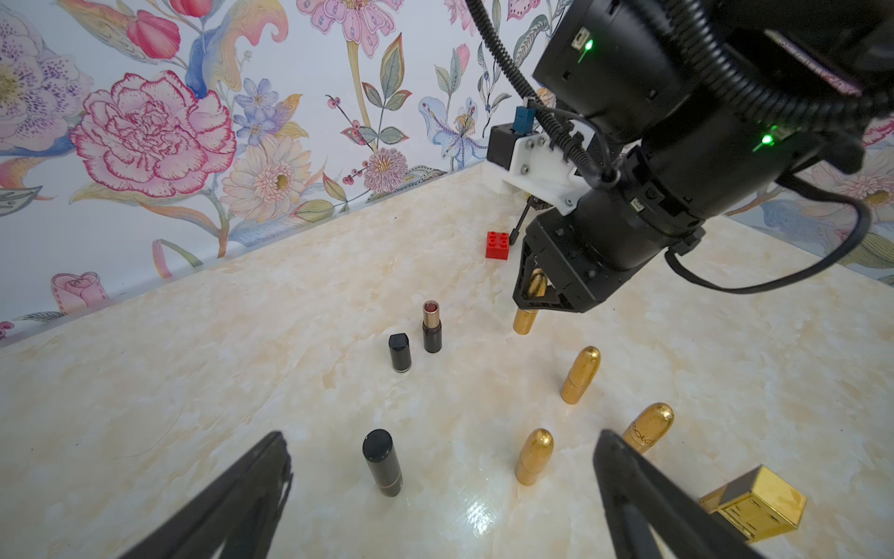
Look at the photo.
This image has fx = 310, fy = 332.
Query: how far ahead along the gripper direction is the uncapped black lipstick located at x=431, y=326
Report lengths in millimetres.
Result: 202 mm
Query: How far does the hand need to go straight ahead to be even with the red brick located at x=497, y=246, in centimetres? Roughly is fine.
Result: 35 cm
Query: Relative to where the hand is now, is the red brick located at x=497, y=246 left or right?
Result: right
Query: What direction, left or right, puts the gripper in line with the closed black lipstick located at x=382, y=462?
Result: left
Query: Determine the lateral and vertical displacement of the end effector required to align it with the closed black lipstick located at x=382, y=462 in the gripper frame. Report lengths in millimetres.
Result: 39 mm to the left and 106 mm down
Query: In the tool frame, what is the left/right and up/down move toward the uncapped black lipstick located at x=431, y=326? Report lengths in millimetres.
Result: 12 mm to the left and 105 mm down
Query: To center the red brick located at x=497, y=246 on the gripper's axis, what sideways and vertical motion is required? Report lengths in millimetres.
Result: 79 mm to the right and 85 mm down
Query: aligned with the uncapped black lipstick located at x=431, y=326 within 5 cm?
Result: no
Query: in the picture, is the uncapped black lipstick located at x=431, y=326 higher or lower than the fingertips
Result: higher
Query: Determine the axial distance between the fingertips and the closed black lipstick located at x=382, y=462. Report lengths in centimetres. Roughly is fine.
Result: 7 cm
